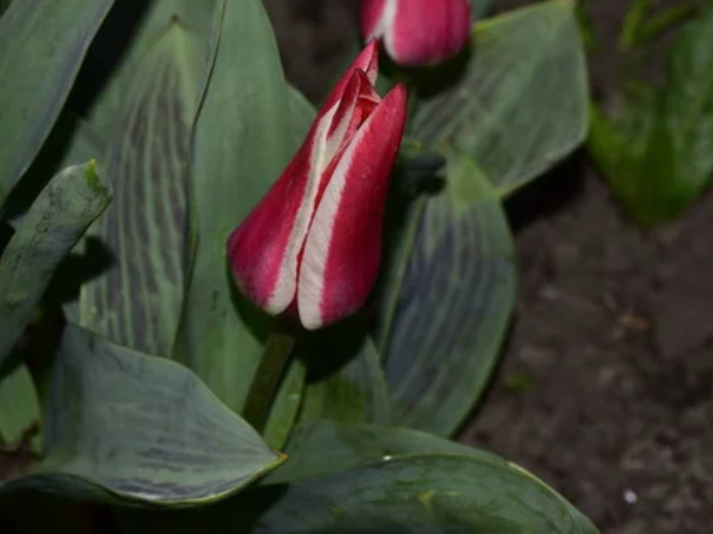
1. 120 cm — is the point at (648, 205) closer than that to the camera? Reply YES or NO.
YES
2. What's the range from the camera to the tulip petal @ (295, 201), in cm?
48.0
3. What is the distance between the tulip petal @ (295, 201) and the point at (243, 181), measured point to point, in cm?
8.0
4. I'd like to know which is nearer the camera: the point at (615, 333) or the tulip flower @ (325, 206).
tulip flower @ (325, 206)
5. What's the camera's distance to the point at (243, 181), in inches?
22.0
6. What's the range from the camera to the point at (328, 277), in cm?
48.8
